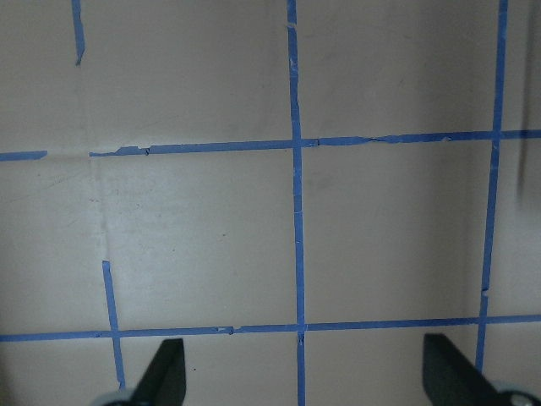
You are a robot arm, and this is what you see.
Tell me the distance from the viewpoint to pixel [230, 195]. [inches] -> About 18.6 inches.
What's the z-distance of pixel [274, 381] from the camera in inches? -> About 20.2 inches.
Find the depth of pixel [426, 173]. [inches] -> About 18.3 inches.
